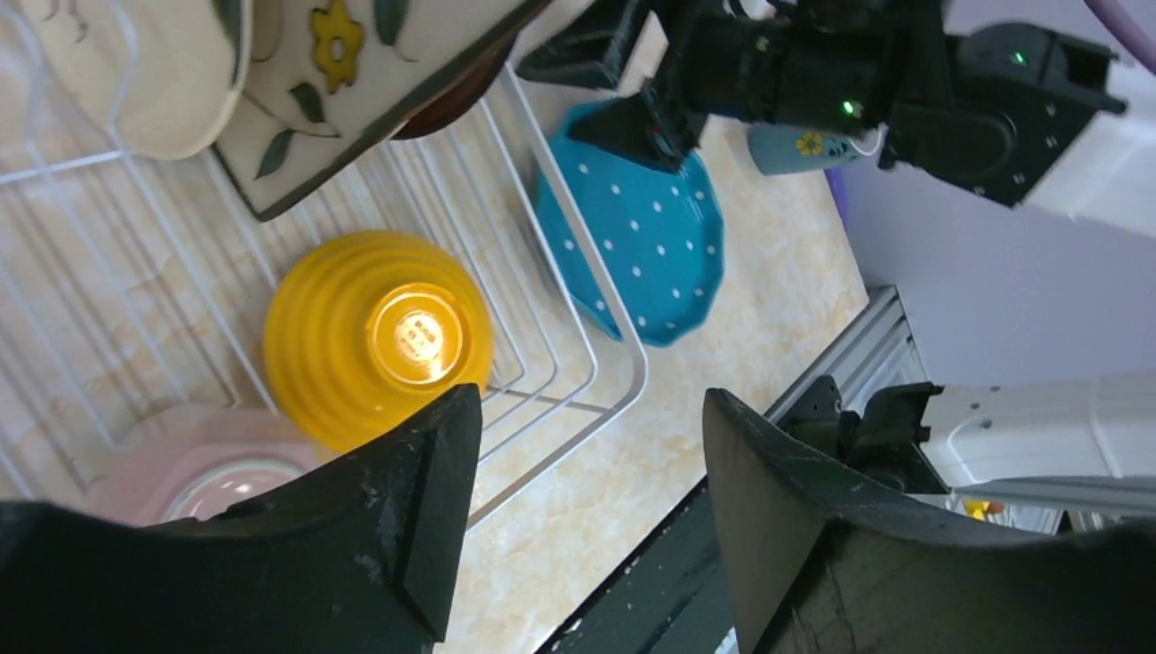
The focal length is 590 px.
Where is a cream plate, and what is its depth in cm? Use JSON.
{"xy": [186, 68], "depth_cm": 22.5}
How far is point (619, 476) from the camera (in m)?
0.45
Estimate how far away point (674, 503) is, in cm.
48.2
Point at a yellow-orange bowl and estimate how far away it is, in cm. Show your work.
Position in the image: (379, 333)
Opposite edges: (269, 380), (471, 282)
Apparent span = √((471 - 269)² + (380 - 282)²) = 225 px
Physical span ≈ 11.2 cm
Depth = focal length × physical span / apparent span = 590 × 11.2 / 225 = 29.4 cm
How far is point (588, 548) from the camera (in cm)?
42.5
